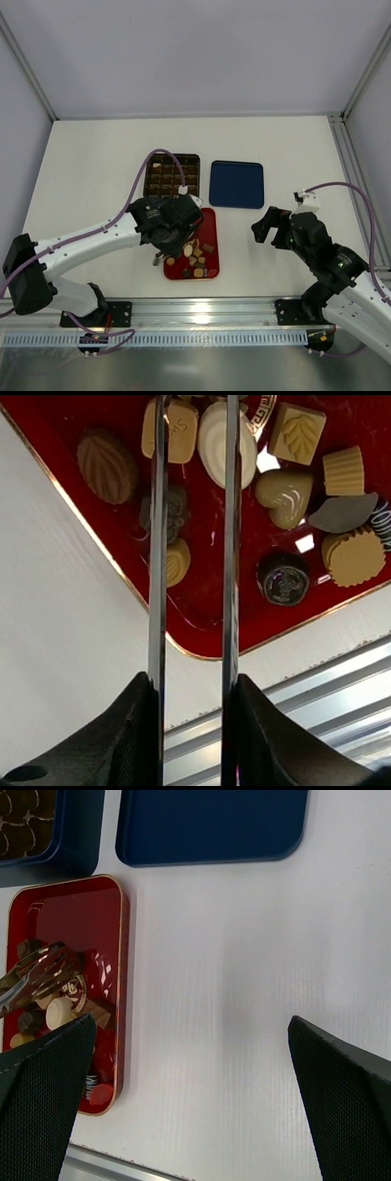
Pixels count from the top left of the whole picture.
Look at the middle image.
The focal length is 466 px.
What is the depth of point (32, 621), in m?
0.270
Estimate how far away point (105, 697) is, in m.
0.298
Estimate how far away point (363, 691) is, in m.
0.294
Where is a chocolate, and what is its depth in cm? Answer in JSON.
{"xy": [351, 556], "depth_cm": 22.7}
